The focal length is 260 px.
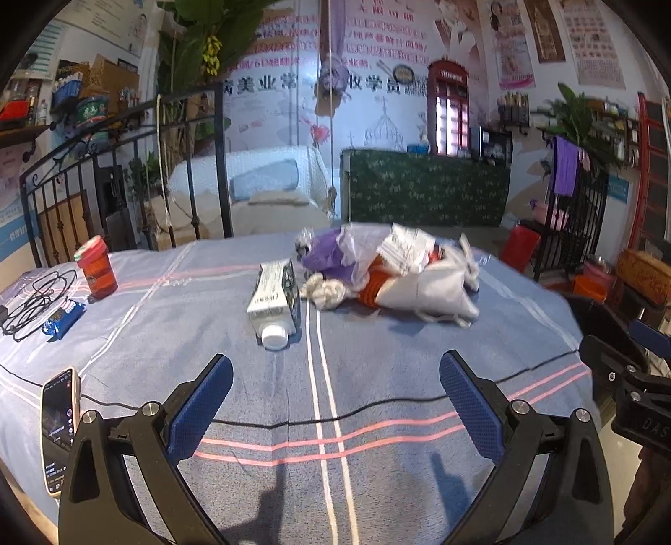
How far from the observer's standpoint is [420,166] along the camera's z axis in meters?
2.145

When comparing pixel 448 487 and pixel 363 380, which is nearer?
pixel 448 487

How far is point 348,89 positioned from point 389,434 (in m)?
2.793

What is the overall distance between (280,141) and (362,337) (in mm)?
2493

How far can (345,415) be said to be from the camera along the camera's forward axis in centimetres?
17.1

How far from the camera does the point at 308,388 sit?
201 mm

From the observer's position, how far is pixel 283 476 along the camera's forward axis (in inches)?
4.96

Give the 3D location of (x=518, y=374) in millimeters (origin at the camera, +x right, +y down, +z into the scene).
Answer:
(176, 90, 194)

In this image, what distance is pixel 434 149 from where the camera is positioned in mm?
2373

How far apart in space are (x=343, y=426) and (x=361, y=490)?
0.170 ft

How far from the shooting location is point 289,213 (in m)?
1.394

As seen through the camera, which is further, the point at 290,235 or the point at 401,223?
the point at 401,223

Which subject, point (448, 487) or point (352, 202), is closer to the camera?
point (448, 487)

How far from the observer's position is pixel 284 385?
0.670ft

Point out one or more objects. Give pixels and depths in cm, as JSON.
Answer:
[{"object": "bed", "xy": [377, 419], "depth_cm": 16.4}]

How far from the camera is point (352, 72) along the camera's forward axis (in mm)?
1970

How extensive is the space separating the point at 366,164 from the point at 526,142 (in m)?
1.883

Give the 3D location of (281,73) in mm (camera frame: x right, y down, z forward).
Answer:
(-548, -2046, 1873)
